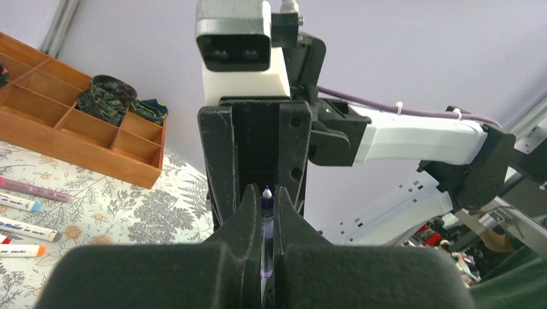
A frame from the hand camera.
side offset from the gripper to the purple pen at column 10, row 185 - Left 33.8 centimetres
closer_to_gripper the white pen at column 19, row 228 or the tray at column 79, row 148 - The white pen
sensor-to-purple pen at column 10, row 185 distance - 35.3 centimetres
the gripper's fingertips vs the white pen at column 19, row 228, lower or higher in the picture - Higher
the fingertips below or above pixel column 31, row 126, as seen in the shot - Below
